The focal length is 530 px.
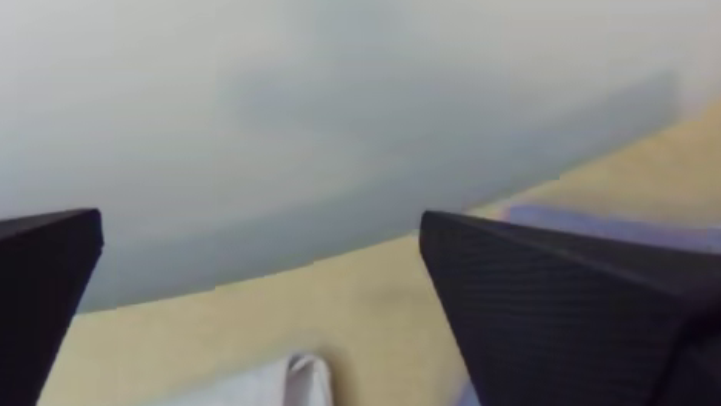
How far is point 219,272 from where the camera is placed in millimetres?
516

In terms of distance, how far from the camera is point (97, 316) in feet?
1.077

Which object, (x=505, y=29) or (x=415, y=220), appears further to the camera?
(x=415, y=220)

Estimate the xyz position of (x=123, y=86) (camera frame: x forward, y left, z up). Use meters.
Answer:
(0.349, 0.171, 0.081)

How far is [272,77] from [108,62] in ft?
0.395

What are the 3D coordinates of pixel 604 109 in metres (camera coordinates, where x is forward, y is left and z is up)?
(0.469, -0.239, 0.077)

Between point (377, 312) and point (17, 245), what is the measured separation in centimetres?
24.3

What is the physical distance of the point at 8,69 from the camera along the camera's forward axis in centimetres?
31.7

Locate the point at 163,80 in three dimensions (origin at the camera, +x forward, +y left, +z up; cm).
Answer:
(35.2, 14.1, 8.6)

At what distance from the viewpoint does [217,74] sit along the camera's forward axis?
0.359 meters

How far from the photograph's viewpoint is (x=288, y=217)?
476 millimetres

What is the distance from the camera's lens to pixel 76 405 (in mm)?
283

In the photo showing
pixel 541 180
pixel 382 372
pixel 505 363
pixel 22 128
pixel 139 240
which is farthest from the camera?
pixel 541 180

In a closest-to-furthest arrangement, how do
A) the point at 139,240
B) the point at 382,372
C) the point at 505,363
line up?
the point at 505,363
the point at 382,372
the point at 139,240

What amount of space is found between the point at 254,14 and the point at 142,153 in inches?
5.93

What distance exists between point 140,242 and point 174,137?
134 mm

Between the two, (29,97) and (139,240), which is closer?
(29,97)

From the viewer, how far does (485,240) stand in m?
0.088

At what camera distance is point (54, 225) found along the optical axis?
7.8cm

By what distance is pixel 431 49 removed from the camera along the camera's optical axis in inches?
14.98

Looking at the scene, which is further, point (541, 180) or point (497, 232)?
point (541, 180)

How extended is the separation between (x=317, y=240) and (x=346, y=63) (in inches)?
7.60

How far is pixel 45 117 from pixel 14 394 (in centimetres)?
35.8
